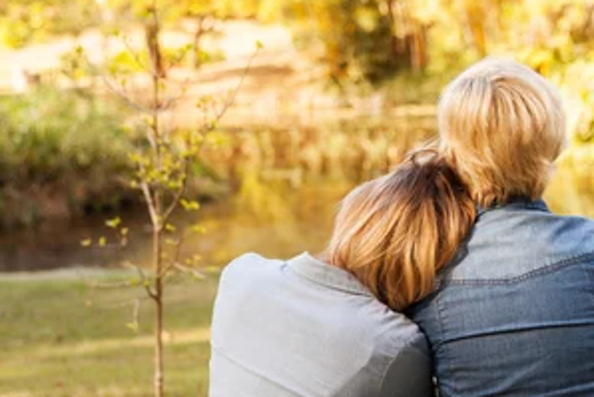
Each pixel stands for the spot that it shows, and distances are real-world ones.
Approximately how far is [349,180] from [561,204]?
4.84 meters

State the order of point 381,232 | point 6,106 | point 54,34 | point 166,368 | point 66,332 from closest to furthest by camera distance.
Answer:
1. point 381,232
2. point 166,368
3. point 66,332
4. point 6,106
5. point 54,34

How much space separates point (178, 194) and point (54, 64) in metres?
31.9

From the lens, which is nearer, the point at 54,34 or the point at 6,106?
the point at 6,106

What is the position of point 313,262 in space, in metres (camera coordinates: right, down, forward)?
(0.04, 0.16, 3.30)

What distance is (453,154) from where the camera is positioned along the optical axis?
328cm

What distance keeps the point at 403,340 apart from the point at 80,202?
65.3ft

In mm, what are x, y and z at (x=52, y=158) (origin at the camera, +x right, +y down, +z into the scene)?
(-4263, -688, 22748)

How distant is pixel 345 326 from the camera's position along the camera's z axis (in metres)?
3.19

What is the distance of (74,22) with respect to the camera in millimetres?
35162

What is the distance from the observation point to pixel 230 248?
1773cm

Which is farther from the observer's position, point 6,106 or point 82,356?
point 6,106

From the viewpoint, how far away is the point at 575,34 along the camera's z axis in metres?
30.1

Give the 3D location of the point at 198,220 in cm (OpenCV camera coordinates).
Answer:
(-162, 36, 2120)

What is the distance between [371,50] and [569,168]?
1163 centimetres

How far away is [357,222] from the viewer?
324 centimetres

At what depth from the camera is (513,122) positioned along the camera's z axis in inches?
125

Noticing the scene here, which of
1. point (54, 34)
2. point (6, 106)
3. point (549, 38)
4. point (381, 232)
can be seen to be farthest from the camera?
point (54, 34)

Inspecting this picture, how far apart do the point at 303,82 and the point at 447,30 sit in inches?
188

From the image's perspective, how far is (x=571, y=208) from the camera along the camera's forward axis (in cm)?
1935

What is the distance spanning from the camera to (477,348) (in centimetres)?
320

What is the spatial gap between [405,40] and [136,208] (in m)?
14.0

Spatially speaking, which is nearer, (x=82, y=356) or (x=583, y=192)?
(x=82, y=356)
